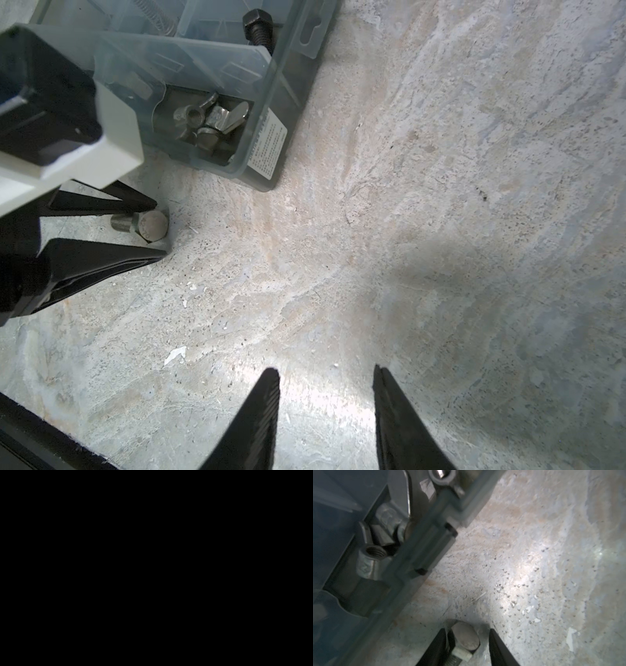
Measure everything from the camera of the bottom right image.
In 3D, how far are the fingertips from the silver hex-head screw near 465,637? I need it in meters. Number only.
0.012
